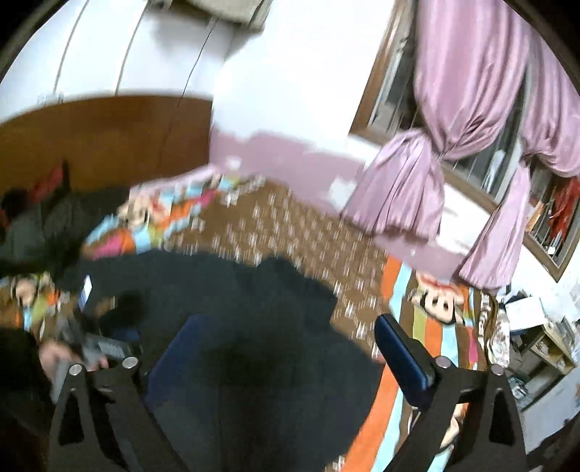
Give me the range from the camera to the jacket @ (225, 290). 0.49 m.
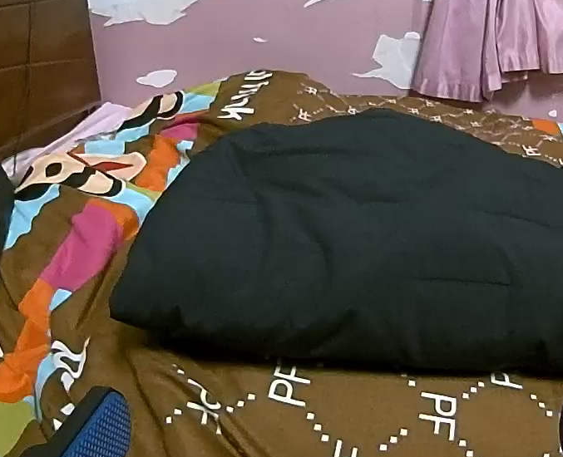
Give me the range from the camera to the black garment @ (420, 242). 0.33 m.
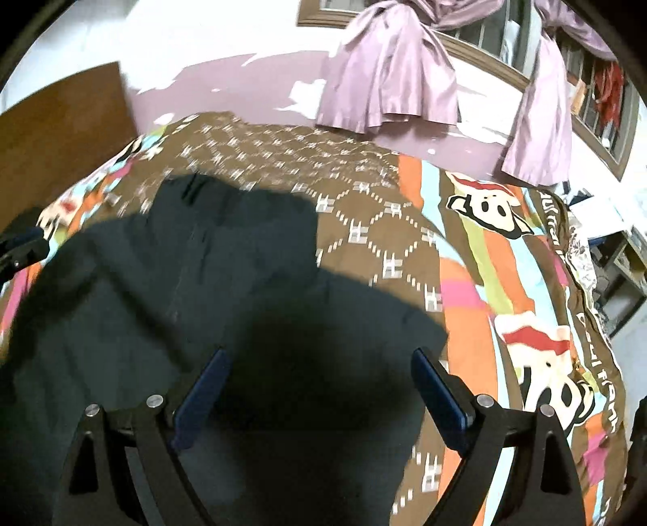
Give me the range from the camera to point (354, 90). 0.64 m.
